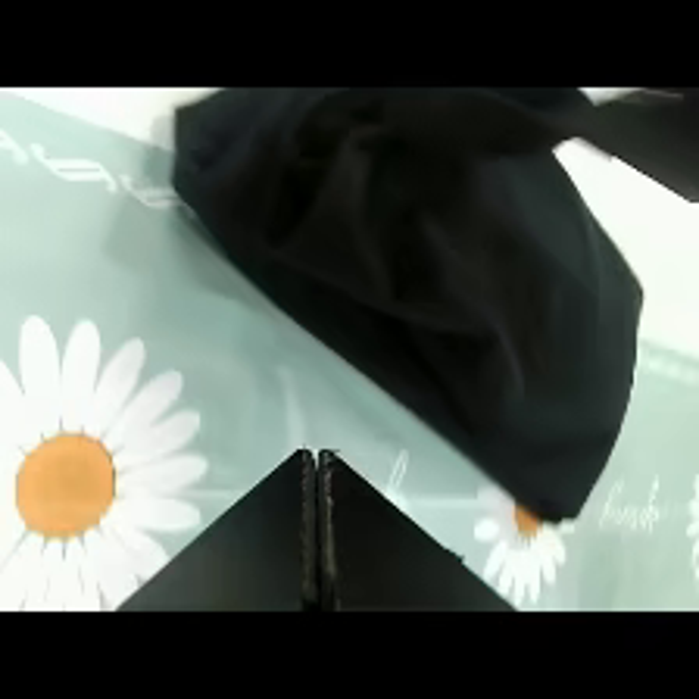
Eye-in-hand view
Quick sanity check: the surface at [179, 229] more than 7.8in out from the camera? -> Yes
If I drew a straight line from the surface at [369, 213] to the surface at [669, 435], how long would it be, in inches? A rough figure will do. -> ~16in
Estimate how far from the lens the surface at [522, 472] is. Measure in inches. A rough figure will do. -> Around 19in.
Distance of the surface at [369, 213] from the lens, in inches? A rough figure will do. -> The depth is 15in.
